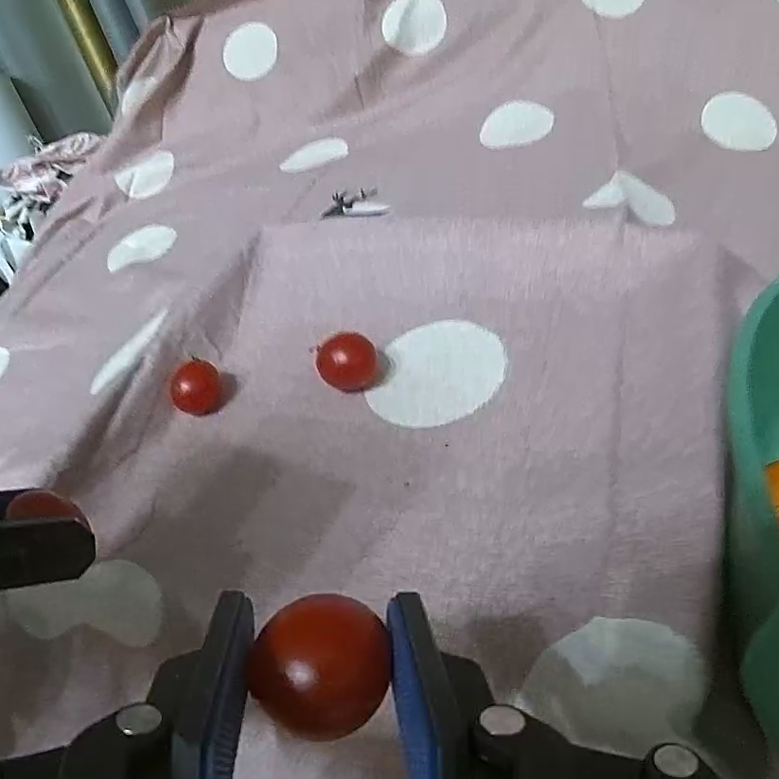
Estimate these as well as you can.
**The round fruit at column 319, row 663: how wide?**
2.6 centimetres

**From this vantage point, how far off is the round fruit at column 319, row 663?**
10.1 centimetres

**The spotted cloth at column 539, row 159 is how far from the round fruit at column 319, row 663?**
42.2 centimetres

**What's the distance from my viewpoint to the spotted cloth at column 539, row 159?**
38.0 centimetres

